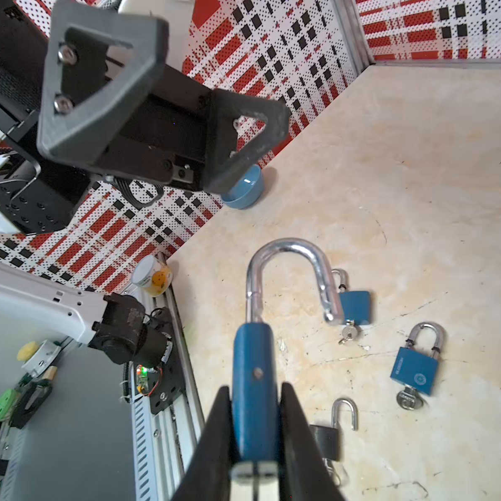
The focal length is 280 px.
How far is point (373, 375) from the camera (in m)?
0.323
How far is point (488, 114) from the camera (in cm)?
43.2
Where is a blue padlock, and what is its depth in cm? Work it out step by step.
Position in the image: (413, 373)
Edges: (403, 407), (428, 321)
Apparent size = √((428 − 403)² + (407 − 321)²) = 90 px
Real size ≈ 9.3 cm
Distance = focal length × real size ÷ apparent size = 280 × 9.3 ÷ 90 = 28.9 cm
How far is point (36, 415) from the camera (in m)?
0.676
